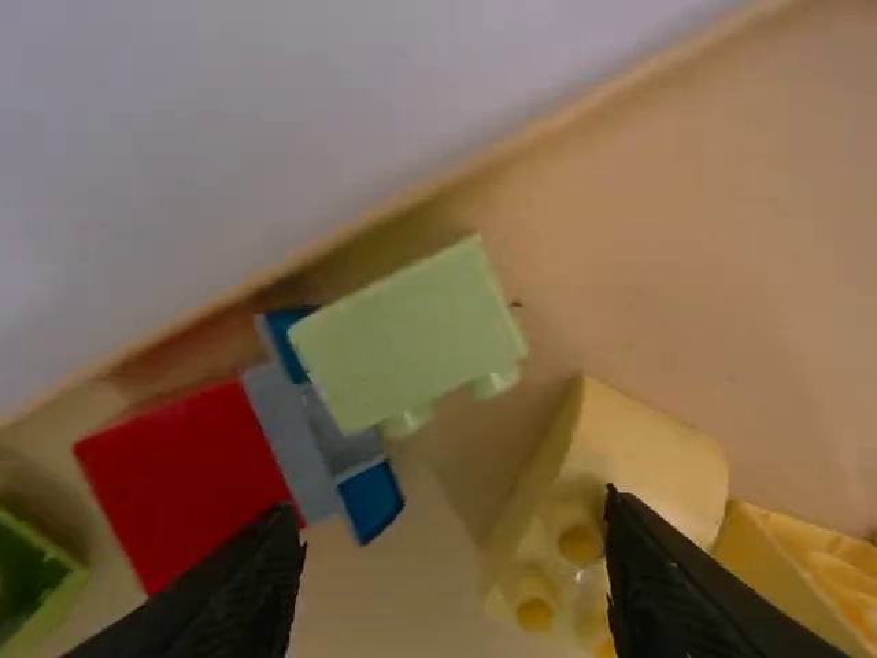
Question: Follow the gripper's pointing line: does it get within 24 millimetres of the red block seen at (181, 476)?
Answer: no

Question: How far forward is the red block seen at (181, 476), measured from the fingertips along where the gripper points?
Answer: The gripper's remaining advance to be level with the red block seen at (181, 476) is 6 millimetres.

